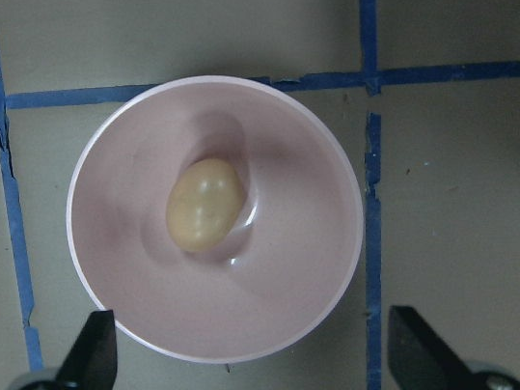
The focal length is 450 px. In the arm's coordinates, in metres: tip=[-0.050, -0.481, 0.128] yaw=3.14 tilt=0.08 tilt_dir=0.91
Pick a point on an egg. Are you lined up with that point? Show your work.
Egg: at (207, 196)
Where the gripper would land: (243, 215)
Error right in the picture: about -0.021 m
Error up in the picture: about 0.019 m
Picture right, in the arm's axes = (cos(yaw), sin(yaw)) = (cos(3.14), sin(3.14)) = (-1.000, 0.002)
Picture up, in the arm's axes = (-sin(yaw), cos(yaw)) = (-0.002, -1.000)
Move = error right * picture right + error up * picture up = -0.021 * (-1.000, 0.002) + 0.019 * (-0.002, -1.000) = (0.021, -0.019) m
Goal = tip + move = (-0.050, -0.481) + (0.021, -0.019) = (-0.029, -0.500) m
Distance to move = sqrt(0.021^2 + (-0.019)^2) = 0.028 m
Lined up (within 0.02 m)? 0.028 >= 0.02, so no
